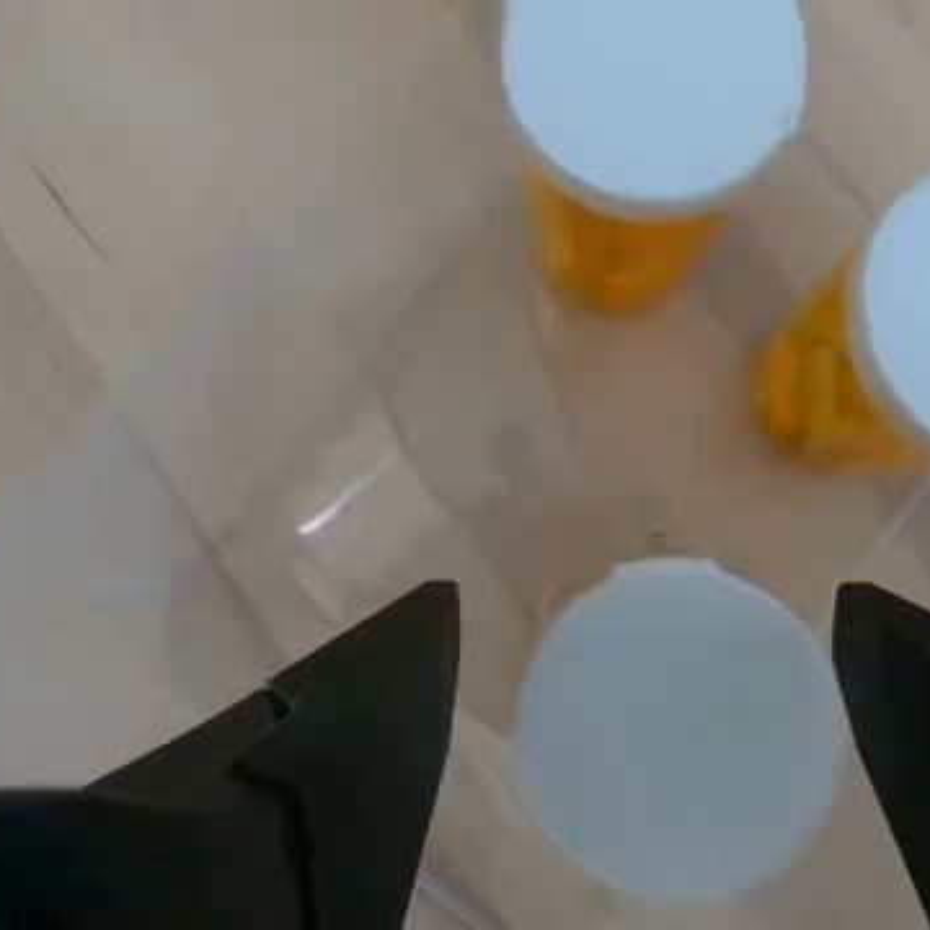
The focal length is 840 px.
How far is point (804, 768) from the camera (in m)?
0.109
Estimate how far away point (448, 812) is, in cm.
18.0
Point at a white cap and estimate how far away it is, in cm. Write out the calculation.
Location: (678, 732)
Endpoints: (561, 616), (799, 853)
Apparent size = √((799 − 561)² + (853 − 616)²) = 336 px
True size ≈ 4.3 cm
Distance = focal length × true size / apparent size = 840 × 4.3 / 336 = 10.8 cm
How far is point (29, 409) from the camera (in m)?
0.181
